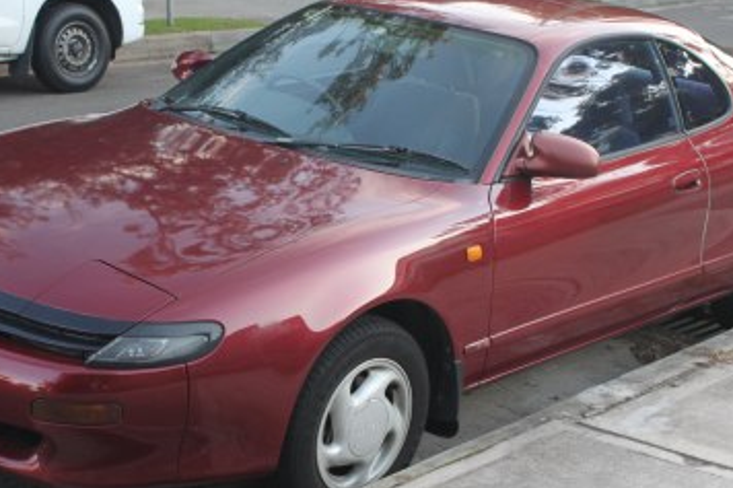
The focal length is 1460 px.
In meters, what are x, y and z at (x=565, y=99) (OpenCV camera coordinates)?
(0.72, -0.52, 5.29)

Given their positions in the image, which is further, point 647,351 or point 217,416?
point 647,351

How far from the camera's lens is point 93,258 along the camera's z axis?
4.12 m

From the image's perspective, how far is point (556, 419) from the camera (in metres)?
4.93

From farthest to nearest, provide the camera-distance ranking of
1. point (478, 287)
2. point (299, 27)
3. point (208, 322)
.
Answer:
point (299, 27) > point (478, 287) > point (208, 322)

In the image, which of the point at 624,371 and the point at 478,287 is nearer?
the point at 478,287

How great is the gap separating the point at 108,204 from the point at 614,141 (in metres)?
1.98

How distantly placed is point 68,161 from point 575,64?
1.87 metres

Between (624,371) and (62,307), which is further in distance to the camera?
(624,371)

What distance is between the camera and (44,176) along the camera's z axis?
4.73 meters

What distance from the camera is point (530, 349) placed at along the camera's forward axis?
5.10m

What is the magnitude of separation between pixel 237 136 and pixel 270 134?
0.12m

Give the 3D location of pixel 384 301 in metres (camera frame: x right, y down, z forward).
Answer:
(0.05, 0.17, 4.36)

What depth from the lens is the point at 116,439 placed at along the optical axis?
3900mm

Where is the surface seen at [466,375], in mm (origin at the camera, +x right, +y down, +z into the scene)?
(329, 434, 4823)

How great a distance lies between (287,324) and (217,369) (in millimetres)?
251

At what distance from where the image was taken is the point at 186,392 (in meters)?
3.90

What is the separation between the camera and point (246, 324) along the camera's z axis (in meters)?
3.98

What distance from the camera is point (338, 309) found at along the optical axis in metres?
4.20

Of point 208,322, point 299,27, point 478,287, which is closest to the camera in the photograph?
point 208,322

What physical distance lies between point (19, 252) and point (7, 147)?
108 cm

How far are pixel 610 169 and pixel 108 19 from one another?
288 inches

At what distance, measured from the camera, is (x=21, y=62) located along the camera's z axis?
11.3 metres
